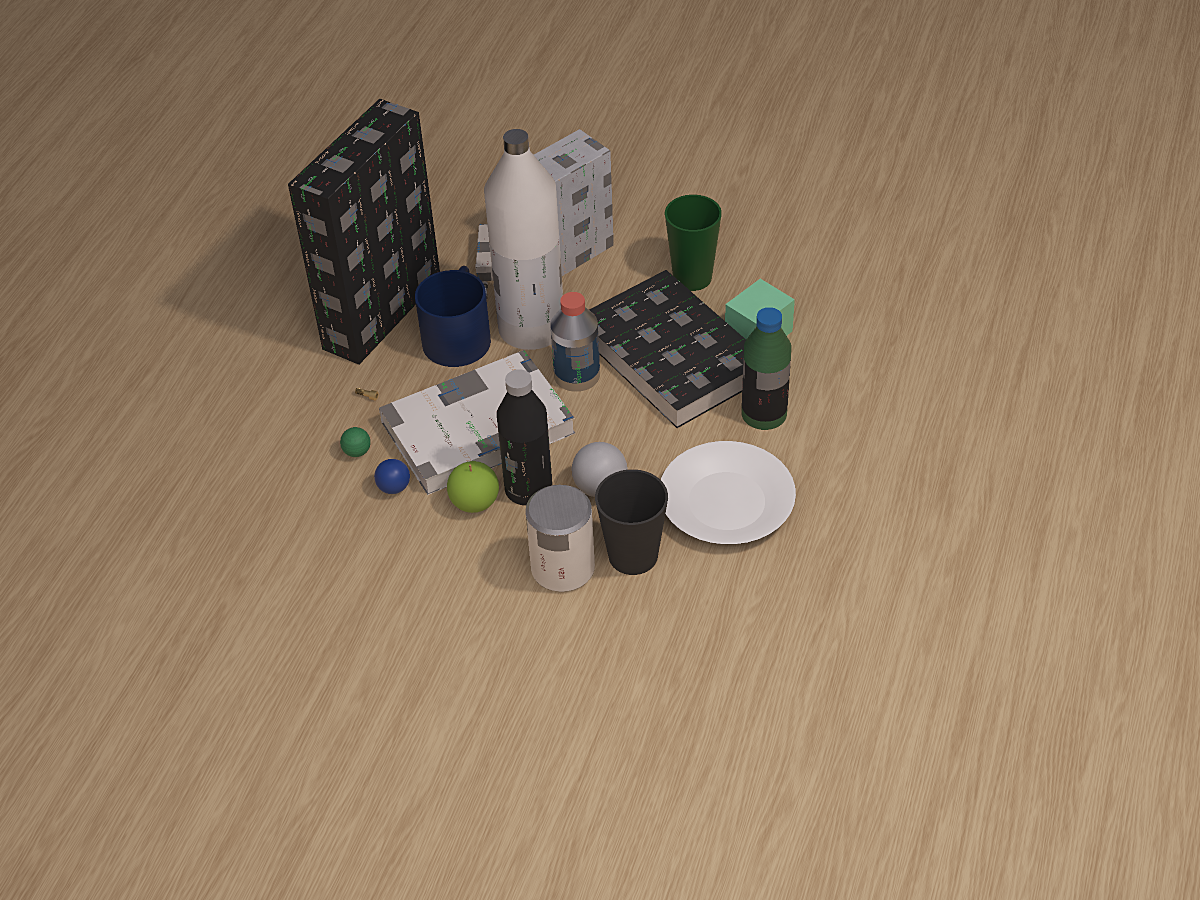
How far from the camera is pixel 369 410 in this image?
2.223 meters

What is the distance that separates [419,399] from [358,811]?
569mm

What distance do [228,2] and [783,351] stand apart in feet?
4.170

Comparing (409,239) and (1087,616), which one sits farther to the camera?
(409,239)

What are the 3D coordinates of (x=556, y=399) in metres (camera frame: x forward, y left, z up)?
(2.186, 0.054, 0.063)

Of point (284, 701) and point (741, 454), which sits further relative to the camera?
point (741, 454)

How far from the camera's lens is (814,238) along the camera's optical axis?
7.928ft

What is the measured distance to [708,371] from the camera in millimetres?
2205

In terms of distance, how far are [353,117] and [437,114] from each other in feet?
0.414

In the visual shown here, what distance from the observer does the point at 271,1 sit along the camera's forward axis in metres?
2.848

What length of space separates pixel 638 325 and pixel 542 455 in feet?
0.956

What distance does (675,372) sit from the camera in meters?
2.205

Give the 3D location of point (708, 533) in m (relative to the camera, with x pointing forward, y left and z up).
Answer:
(2.054, -0.127, -0.098)

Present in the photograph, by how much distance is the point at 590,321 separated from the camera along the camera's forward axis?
2172 millimetres

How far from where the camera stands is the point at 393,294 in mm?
2290

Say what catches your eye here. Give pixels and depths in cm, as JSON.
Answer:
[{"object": "book", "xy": [464, 420], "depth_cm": 216.7}, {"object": "can", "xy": [560, 537], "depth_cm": 194.2}]

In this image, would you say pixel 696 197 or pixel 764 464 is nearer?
pixel 764 464

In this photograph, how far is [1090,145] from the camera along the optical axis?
2533 mm
